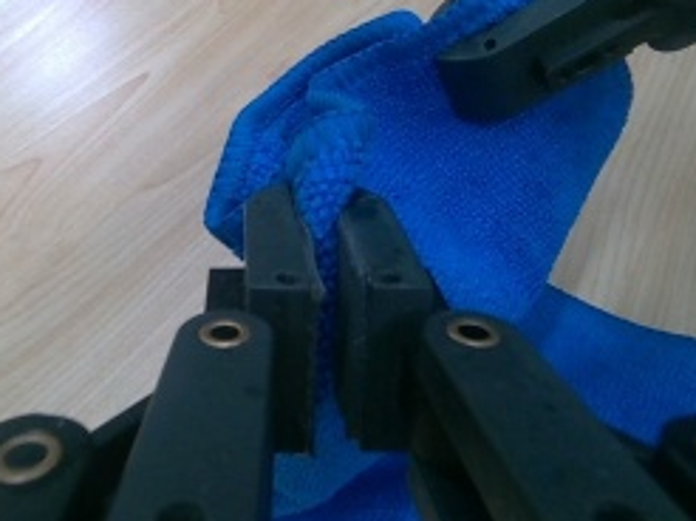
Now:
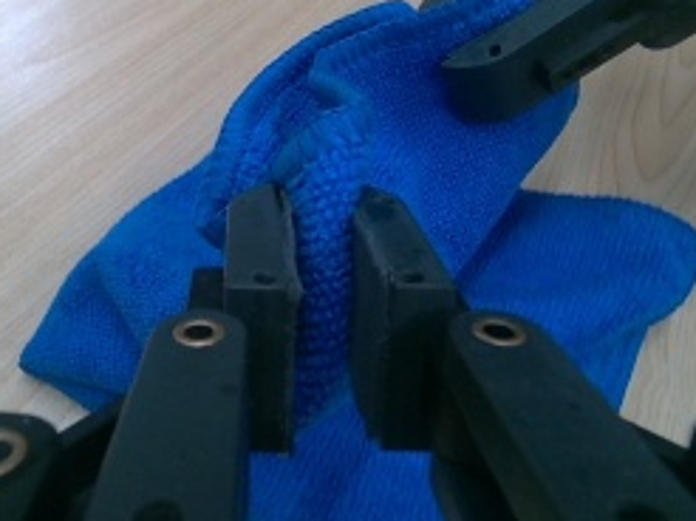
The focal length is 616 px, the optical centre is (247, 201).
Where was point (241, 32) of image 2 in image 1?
hidden
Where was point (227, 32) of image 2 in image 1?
hidden
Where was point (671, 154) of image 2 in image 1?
out of view
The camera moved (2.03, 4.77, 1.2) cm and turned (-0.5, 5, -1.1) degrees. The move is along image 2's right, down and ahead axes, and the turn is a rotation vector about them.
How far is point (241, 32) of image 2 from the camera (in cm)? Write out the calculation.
In image 1: hidden, so can't triangulate
Depth ≈ 27.3 cm
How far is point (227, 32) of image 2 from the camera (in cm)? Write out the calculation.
In image 1: hidden, so can't triangulate
Depth ≈ 27.2 cm
